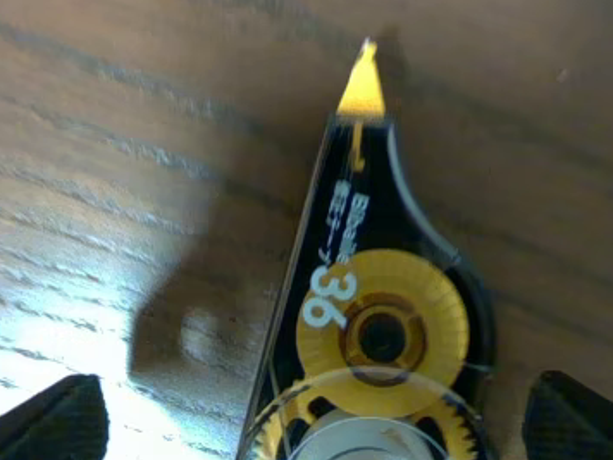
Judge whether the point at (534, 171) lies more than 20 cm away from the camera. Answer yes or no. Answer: no
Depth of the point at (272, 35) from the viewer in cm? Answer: approx. 10.1 cm
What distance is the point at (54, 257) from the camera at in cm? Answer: approx. 10.8 cm
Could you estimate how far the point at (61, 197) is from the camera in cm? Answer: approx. 10.6 cm
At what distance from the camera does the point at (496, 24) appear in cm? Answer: approx. 10.0 cm
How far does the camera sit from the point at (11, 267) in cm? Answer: approx. 10.9 cm
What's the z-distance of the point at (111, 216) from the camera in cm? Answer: approx. 10.7 cm
